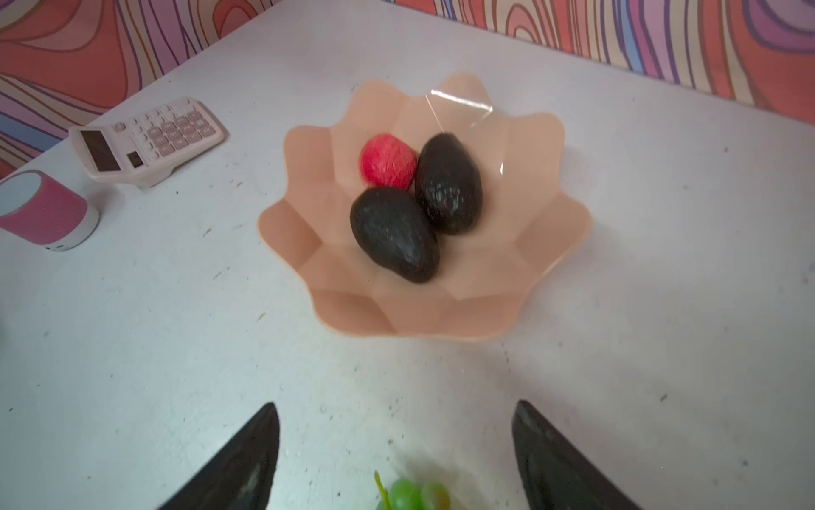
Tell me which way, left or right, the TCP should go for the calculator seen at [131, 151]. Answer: Left, I think.
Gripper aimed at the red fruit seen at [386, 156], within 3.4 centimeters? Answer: no
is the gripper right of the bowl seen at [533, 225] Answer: no
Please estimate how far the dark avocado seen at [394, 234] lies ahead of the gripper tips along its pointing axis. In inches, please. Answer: Still 5.6 inches.
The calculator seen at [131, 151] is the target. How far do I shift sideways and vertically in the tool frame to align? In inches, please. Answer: The gripper should go 12.5 inches to the left and 1.3 inches up.
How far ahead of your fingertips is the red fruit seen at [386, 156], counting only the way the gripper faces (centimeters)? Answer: About 20.3 centimeters along the axis.
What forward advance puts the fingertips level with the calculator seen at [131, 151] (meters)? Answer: Approximately 0.307 meters.
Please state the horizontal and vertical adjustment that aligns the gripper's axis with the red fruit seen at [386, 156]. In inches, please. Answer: In the end effector's frame, pointing the fingers straight at the red fruit seen at [386, 156] calls for a shift of 0.1 inches to the left and 1.7 inches up.
